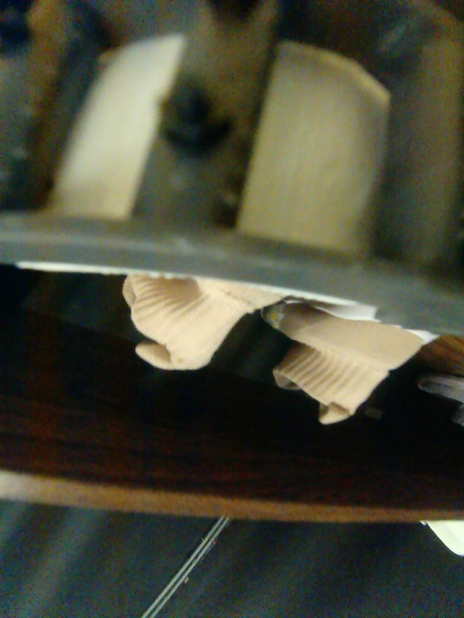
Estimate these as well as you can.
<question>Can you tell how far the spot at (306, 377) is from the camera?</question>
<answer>Approximately 17 centimetres.</answer>
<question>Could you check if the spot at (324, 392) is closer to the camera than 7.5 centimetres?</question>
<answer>No.</answer>
